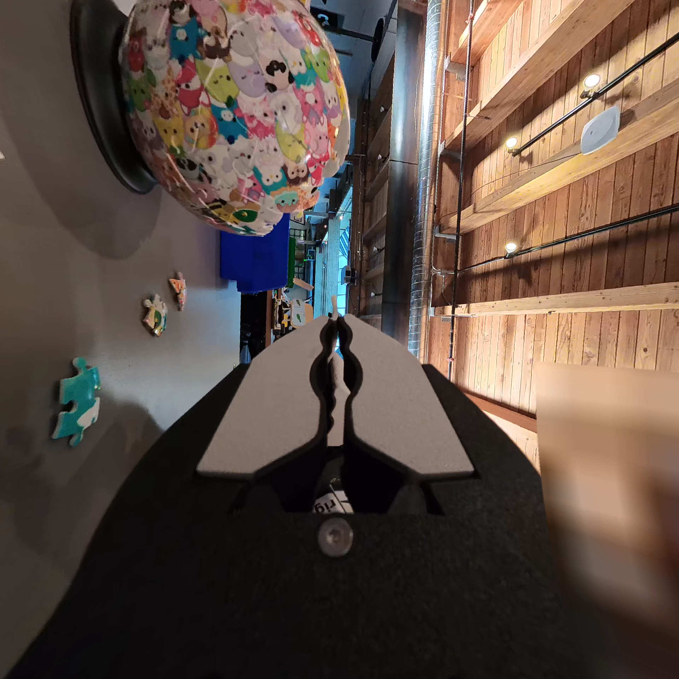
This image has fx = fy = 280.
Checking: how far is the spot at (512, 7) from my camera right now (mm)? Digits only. 3459
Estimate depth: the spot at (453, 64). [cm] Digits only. 421.4
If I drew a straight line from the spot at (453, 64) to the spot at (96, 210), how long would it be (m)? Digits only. 5.983
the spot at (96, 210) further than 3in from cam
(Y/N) Y
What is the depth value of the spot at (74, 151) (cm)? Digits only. 12.8
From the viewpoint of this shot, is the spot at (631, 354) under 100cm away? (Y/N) N
